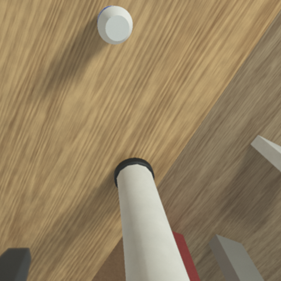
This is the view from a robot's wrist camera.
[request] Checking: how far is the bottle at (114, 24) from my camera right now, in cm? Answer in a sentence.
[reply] The camera is separated from the bottle at (114, 24) by 33.0 cm.
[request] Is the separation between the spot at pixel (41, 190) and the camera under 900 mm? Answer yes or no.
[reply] Yes
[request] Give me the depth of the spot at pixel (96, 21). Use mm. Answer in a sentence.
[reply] The spot at pixel (96, 21) is at a depth of 453 mm.
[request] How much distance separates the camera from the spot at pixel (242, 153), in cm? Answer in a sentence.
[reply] The spot at pixel (242, 153) appears at a camera distance of 180.8 cm.
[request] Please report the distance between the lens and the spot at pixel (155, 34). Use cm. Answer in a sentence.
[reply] From the viewpoint of this photo, the spot at pixel (155, 34) is 47.9 cm away.
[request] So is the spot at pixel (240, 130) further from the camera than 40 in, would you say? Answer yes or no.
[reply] Yes
